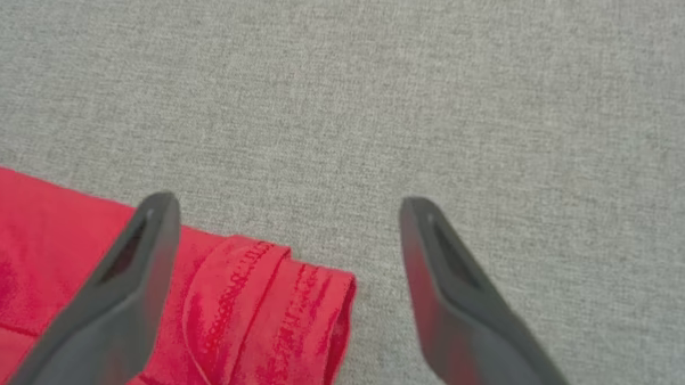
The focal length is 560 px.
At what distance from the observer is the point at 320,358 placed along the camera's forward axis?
0.166 metres

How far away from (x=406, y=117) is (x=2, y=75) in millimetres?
182

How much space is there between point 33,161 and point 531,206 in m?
0.195

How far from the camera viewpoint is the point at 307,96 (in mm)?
225

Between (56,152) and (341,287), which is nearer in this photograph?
(341,287)

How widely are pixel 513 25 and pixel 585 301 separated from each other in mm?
111

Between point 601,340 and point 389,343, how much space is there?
65 millimetres

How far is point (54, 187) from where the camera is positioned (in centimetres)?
20.8

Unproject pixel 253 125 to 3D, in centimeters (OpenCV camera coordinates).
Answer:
(-3.6, -2.7, 22.1)

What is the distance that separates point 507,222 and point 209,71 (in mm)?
132

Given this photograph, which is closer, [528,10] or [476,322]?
[476,322]

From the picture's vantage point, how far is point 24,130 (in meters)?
0.225

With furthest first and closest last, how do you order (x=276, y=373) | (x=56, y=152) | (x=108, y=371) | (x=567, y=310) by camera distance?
(x=56, y=152) > (x=567, y=310) > (x=276, y=373) > (x=108, y=371)

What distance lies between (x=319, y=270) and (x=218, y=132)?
0.077 meters

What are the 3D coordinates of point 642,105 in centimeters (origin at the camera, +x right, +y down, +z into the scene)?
(10.9, -3.3, 21.9)

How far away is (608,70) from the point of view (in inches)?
8.88

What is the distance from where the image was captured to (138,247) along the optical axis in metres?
0.088

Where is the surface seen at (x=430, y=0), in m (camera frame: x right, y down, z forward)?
(0.037, -0.082, 0.241)

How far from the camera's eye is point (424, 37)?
234 mm

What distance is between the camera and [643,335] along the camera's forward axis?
0.189 meters

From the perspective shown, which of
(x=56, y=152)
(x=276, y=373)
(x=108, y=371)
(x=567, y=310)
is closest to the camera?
(x=108, y=371)

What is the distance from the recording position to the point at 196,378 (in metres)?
0.162

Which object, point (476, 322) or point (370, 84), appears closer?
point (476, 322)
